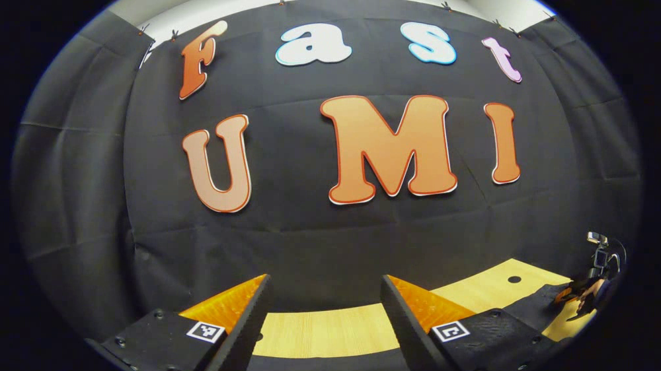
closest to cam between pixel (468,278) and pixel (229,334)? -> pixel (229,334)
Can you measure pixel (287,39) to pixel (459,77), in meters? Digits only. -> 0.569
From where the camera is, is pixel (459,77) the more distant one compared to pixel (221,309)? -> Yes
